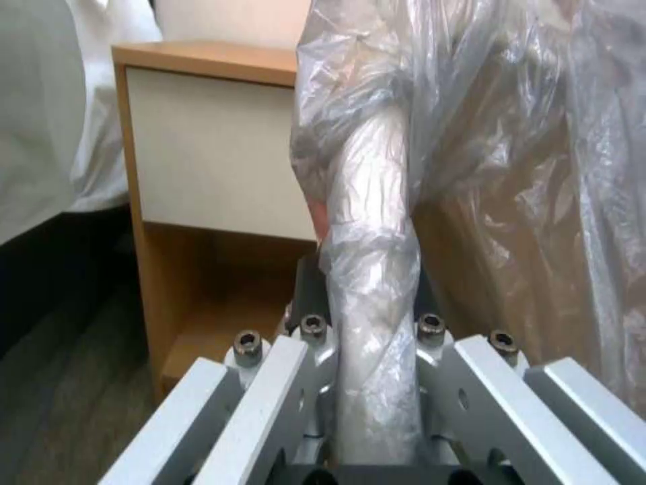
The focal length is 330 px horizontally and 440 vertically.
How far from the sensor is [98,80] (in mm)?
442

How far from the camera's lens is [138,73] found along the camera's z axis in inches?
14.72

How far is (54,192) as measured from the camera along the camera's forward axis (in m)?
0.295

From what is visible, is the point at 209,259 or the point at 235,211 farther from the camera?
the point at 209,259

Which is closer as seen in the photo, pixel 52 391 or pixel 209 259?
pixel 52 391

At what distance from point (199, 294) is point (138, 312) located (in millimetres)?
145

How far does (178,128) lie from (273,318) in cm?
35.3

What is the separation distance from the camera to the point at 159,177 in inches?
16.42

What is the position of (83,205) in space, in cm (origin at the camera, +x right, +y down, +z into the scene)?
(-31.0, -3.7, 41.7)

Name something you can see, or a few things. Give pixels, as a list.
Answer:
- bag (373,269)

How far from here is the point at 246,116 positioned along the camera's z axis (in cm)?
38.8

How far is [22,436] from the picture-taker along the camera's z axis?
0.483 m

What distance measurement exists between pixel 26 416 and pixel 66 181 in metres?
0.390

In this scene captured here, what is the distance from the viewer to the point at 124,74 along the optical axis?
1.225 ft

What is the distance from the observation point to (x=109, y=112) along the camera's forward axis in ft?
1.482

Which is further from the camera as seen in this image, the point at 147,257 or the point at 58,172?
the point at 147,257

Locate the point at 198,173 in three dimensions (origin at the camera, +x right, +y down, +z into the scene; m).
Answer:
(-0.158, -0.067, 0.414)

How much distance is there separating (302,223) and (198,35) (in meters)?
0.452
